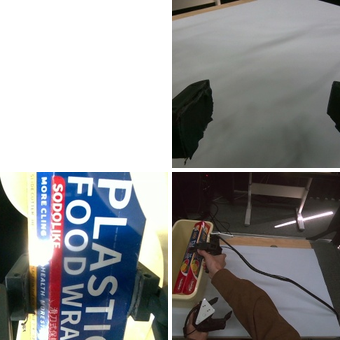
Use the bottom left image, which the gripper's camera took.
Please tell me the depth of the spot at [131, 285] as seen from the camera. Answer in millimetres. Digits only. 86
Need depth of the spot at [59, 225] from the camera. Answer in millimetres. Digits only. 69
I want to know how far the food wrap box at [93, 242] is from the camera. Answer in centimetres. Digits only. 7.5
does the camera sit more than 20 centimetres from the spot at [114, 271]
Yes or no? No.
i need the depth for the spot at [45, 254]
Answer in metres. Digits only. 0.073
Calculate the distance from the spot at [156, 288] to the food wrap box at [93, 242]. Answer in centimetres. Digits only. 4.0
